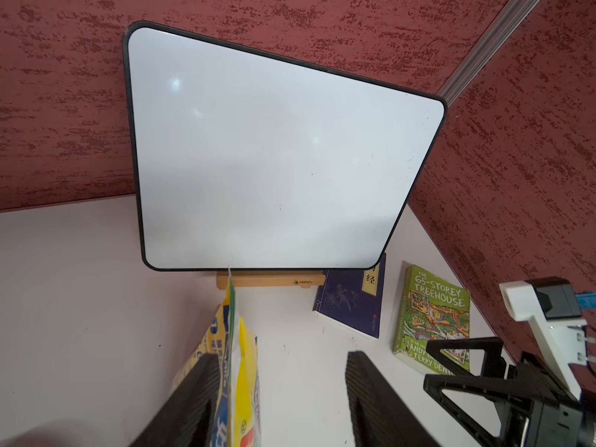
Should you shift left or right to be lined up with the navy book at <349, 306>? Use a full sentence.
Horizontally, the navy book at <349, 306> is offset from the gripper to the right.
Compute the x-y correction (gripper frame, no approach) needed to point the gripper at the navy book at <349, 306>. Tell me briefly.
Shift 12.9 centimetres right and 27.3 centimetres down.
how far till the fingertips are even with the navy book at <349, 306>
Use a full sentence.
Ignoring sideways offset, the navy book at <349, 306> is ahead of the fingertips along the approach axis by 30.6 centimetres.
